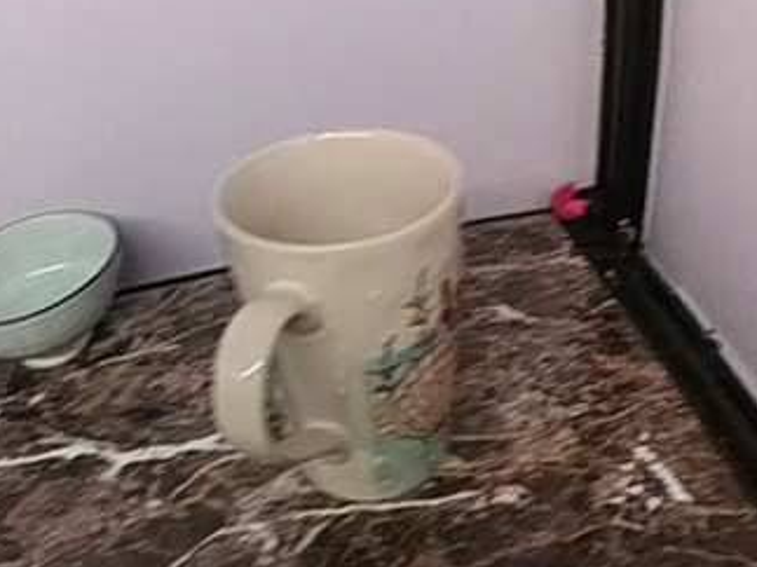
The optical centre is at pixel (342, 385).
1. Where would the cream mug be in the camera's coordinate system (x right, y down, z forward)? Give x, y, z in millimetres.
(0, -23, 273)
